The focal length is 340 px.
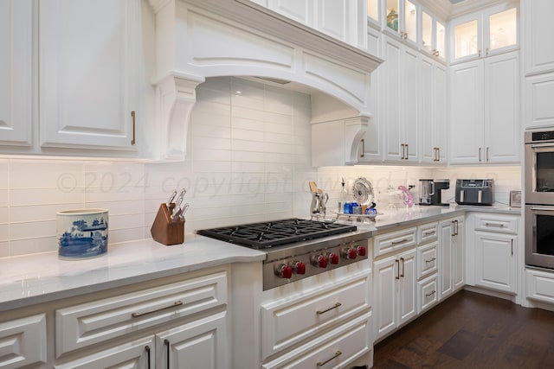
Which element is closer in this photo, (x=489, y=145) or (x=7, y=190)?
(x=7, y=190)

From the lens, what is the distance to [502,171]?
395 cm

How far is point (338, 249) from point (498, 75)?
297 centimetres

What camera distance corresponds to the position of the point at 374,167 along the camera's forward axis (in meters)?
3.45

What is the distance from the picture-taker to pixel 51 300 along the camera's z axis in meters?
1.08

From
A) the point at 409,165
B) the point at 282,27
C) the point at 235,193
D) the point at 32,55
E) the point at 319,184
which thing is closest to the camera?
the point at 32,55

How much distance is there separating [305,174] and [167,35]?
1.54 meters

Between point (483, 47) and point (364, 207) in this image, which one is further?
point (483, 47)

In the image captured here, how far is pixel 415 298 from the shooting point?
9.27ft

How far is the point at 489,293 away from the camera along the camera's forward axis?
362cm

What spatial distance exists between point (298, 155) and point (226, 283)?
1.41 metres

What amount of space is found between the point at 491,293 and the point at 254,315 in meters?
3.17

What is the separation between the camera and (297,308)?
1.76 metres

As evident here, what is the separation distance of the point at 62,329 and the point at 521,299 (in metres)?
3.85

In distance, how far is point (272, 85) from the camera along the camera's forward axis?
2512mm

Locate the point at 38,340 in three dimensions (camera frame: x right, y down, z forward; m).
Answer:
(-0.75, 0.49, 1.08)

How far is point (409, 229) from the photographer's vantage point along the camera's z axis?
2.70m

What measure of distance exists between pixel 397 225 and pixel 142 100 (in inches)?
75.0

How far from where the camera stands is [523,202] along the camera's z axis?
10.8ft

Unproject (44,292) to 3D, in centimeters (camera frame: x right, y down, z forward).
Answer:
(-73, 34, 107)

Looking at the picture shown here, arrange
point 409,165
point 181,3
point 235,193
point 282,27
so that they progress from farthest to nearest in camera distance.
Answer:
point 409,165, point 235,193, point 282,27, point 181,3

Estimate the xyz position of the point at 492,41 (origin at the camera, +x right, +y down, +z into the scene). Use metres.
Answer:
(2.31, -1.53, 3.68)

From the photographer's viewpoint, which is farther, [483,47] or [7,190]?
[483,47]
